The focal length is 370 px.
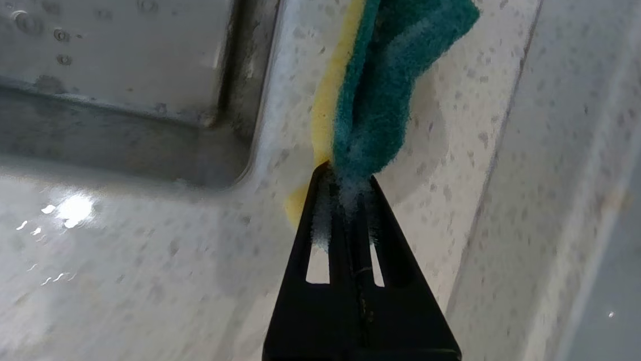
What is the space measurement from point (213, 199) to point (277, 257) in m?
0.034

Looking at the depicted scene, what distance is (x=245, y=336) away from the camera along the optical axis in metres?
0.146

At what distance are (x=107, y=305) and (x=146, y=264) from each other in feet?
0.069

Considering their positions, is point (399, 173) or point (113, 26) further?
point (113, 26)

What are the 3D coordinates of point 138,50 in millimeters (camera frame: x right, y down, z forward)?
(-149, -106, 293)

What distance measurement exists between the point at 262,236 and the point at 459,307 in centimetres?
9.7

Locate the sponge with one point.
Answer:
(380, 86)

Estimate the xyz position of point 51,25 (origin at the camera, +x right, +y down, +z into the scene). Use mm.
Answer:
(-208, -119, 274)

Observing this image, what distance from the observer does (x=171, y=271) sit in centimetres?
13.3

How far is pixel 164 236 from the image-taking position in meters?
0.130

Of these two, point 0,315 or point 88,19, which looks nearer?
point 0,315

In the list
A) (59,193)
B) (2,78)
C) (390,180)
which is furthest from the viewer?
(2,78)

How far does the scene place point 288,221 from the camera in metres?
0.140

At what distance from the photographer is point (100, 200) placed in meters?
0.124

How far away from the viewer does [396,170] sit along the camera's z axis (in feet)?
0.501

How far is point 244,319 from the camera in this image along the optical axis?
0.144m

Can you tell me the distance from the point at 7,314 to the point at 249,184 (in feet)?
0.320

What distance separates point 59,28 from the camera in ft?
0.904
